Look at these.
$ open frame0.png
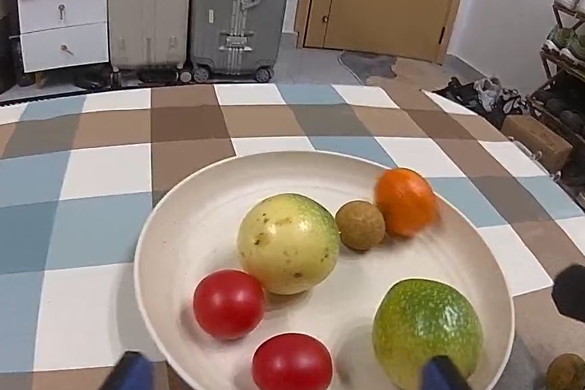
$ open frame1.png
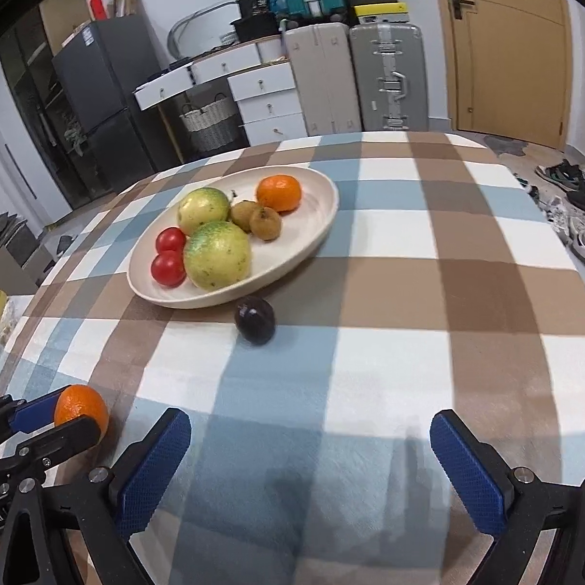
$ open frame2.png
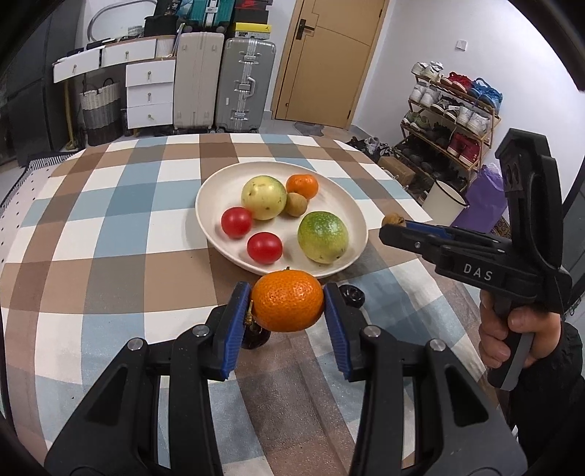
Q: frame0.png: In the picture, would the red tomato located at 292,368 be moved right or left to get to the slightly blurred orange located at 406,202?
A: Right
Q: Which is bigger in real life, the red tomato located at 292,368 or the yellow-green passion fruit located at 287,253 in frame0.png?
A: The yellow-green passion fruit
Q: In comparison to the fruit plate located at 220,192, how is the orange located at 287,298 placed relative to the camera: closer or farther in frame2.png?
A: Closer
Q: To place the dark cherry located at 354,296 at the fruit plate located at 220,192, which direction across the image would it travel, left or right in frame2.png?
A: Left
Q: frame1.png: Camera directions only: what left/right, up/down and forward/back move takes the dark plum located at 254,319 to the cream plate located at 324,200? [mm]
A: Right 45 millimetres; up 108 millimetres; forward 73 millimetres
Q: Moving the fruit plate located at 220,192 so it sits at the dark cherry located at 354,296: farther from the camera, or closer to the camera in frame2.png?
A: Closer
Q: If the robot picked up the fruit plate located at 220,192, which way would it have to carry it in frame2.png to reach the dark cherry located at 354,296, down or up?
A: Down
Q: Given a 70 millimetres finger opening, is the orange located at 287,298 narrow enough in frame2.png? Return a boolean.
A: True
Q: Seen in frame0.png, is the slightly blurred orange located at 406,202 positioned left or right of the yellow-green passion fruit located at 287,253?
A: Right
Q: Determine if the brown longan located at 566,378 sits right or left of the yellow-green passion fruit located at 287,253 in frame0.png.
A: Right
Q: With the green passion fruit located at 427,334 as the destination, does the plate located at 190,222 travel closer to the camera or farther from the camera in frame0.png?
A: Closer
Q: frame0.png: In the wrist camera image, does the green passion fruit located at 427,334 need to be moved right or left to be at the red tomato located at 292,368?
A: Left
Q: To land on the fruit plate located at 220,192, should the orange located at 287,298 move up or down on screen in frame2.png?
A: Up
